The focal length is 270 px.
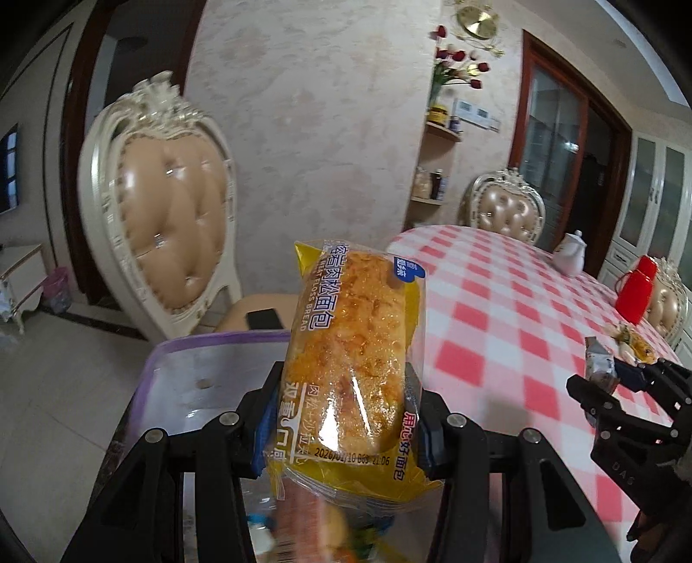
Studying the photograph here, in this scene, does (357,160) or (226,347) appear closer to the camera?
(226,347)

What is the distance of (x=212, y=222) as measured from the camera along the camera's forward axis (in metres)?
0.53

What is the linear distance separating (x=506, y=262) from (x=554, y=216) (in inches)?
63.35

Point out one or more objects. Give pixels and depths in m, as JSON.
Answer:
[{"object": "cream tufted chair", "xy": [169, 212], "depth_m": 0.373}, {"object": "pink-and-white checked cloth", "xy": [498, 312], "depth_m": 0.362}, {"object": "yellow plastic-wrapped meat-floss bread loaf", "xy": [353, 355], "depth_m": 0.097}]

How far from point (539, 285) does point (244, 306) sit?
0.76 metres

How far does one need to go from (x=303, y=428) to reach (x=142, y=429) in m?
0.17

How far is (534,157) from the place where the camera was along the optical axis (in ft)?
4.25

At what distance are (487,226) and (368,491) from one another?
154.6cm

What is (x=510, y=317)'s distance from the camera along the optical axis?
35.4 cm

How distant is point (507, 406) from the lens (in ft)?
0.66

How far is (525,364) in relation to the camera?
0.26 meters

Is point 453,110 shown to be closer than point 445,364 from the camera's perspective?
No

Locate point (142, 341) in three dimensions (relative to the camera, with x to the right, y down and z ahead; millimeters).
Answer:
(-1036, 219, 1097)

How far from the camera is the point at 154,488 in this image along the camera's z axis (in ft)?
0.13

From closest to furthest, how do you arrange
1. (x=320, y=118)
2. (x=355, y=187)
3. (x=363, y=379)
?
1. (x=363, y=379)
2. (x=320, y=118)
3. (x=355, y=187)

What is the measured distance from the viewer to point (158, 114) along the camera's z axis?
33.5cm

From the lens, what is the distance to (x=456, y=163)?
4.055 ft

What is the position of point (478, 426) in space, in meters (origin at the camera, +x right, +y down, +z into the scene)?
(0.044, 0.040, 0.070)
